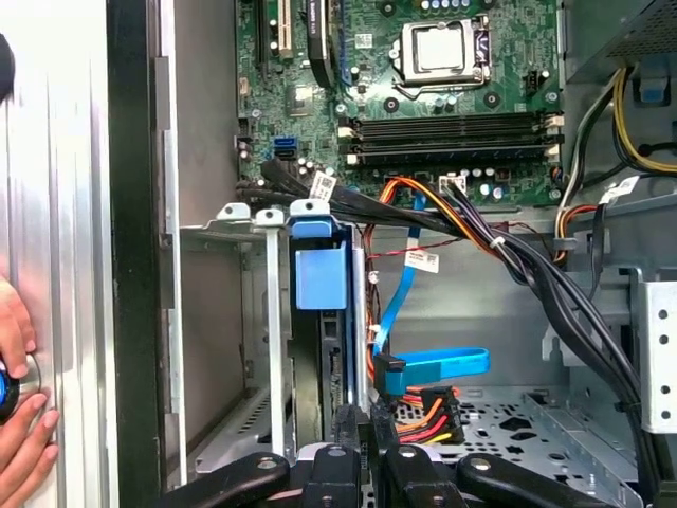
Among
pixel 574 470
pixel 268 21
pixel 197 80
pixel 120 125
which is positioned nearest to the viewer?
pixel 120 125

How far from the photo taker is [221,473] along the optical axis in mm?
104

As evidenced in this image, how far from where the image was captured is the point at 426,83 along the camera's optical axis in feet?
1.031

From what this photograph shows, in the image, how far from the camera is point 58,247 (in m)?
0.362

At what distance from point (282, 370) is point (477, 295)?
0.647 feet

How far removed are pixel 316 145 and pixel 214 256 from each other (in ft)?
0.381

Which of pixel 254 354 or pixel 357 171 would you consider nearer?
pixel 357 171

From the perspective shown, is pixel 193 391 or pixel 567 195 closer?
pixel 193 391

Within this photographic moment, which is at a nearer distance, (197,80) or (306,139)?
(197,80)

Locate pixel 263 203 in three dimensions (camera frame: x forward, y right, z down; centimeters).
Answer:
(31.1, -5.4, -4.2)

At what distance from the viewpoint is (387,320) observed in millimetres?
276

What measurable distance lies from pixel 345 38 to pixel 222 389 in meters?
0.274

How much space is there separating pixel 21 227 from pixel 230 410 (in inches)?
10.01

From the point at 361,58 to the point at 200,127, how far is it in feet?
0.461

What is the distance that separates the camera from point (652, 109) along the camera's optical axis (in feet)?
1.019

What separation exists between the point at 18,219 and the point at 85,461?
8.65 inches

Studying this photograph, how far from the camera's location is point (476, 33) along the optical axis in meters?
0.310

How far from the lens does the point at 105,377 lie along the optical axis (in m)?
0.358

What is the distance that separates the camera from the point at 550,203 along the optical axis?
30.9 centimetres

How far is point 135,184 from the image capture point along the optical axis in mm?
172

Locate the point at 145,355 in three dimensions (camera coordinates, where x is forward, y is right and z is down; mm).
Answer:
(172, -79, 39)

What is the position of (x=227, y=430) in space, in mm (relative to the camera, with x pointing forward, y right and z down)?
(239, -62, 97)

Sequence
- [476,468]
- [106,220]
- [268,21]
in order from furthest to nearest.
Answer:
[106,220]
[268,21]
[476,468]
